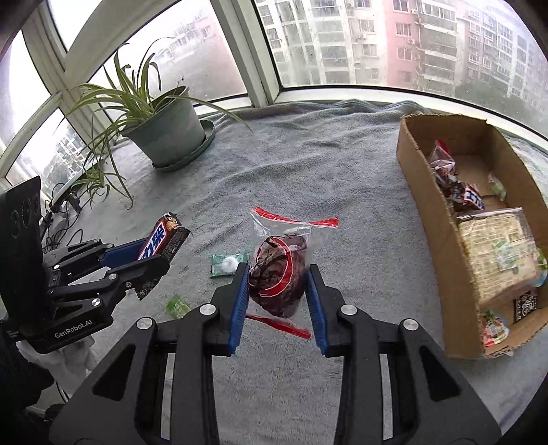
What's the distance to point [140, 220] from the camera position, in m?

About 0.31 m

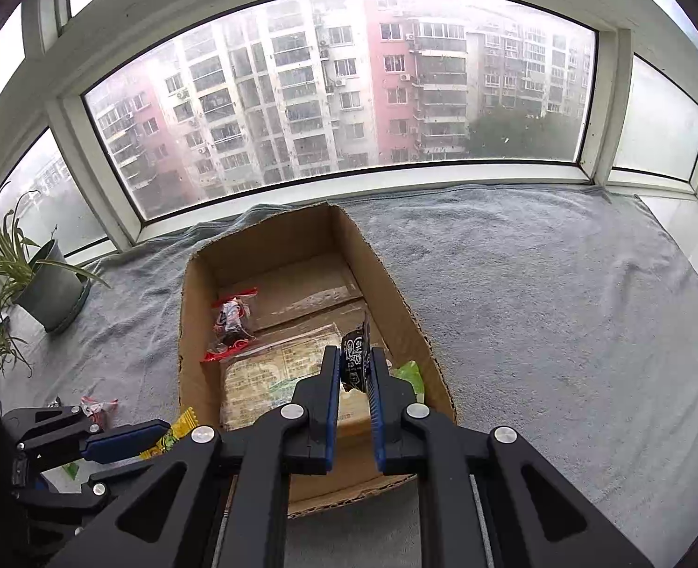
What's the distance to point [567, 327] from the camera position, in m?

About 0.22 m

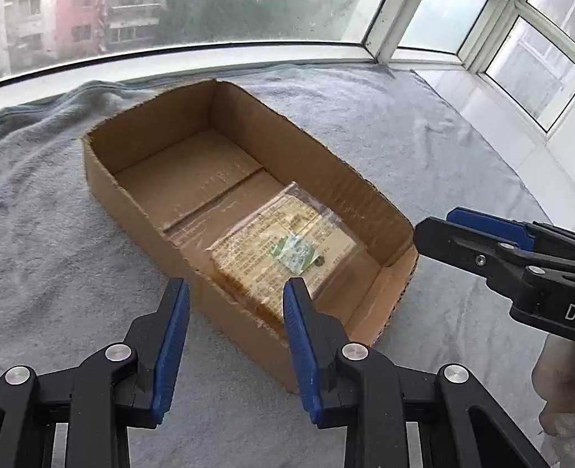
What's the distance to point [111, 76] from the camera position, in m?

About 0.34 m

